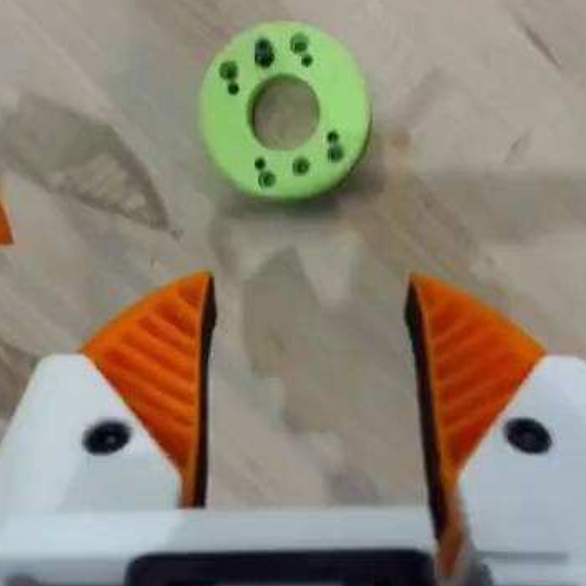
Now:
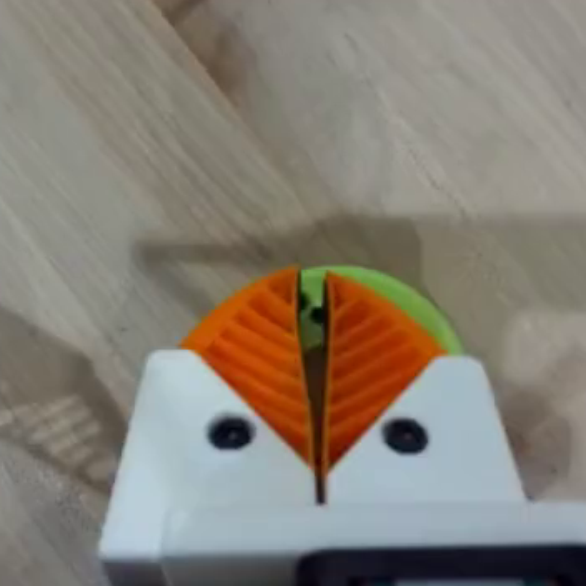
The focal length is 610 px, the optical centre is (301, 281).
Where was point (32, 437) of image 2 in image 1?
[80, 187]
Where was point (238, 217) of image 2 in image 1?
[199, 10]
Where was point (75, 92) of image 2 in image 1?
out of view
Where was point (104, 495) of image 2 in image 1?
[135, 219]
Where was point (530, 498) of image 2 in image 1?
[415, 175]
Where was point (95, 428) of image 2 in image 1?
[123, 174]
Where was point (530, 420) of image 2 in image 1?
[409, 123]
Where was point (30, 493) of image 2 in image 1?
[85, 226]
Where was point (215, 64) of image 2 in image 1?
out of view
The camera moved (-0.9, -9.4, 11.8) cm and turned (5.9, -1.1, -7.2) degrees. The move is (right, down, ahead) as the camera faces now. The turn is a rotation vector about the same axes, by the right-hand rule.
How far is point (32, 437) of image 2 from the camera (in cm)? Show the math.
Match in image 1: (80, 187)
Lens distortion: small
Without the rotation = (80, 187) rotated by (-5.9, 1.1, 7.2) degrees = (105, 225)
Disparity in y = 225 - 437 = -212 px
Pixels from centre = 225 - 281 = -56 px
Depth = (focal length * move down - pixels from centre * move ahead) / disparity = (610 * (-9.4) - (-56) * 11.8) / (-212) = (-5734 - (-660.8)) / (-212) = -5073.2 / (-212) = 23.9 cm
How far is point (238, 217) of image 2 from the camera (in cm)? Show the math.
Match in image 1: (199, 10)
Lens distortion: small
Without the rotation = (199, 10) rotated by (-5.9, 1.1, 7.2) degrees = (244, 73)
Disparity in y = 73 - 217 = -144 px
Pixels from centre = 73 - 281 = -208 px
Depth = (focal length * move down - pixels from centre * move ahead) / disparity = (610 * (-9.4) - (-208) * 11.8) / (-144) = (-5734 - (-2454.4)) / (-144) = -3279.6 / (-144) = 22.8 cm
